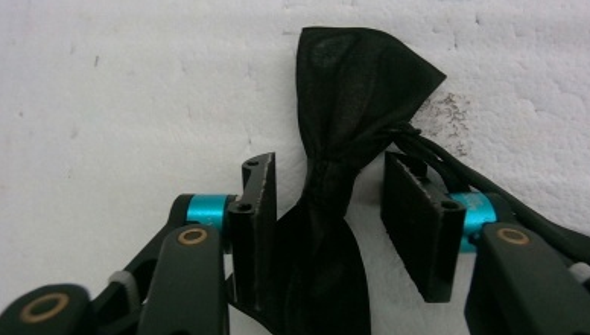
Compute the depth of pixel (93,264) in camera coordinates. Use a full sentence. From where the picture was taken, pixel (93,264) is about 13.2 centimeters away.
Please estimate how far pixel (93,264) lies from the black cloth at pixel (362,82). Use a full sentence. The black cloth at pixel (362,82) lies at a distance from pixel (93,264) of about 12.4 centimeters.
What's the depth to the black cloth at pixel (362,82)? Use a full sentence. The estimated depth of the black cloth at pixel (362,82) from the camera is 9.2 centimeters.
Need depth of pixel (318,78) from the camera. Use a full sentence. Measured from the camera, pixel (318,78) is 9.5 centimeters away.
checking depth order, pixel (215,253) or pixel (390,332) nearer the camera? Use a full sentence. Depth-wise, of pixel (215,253) and pixel (390,332), the nearer is pixel (215,253).
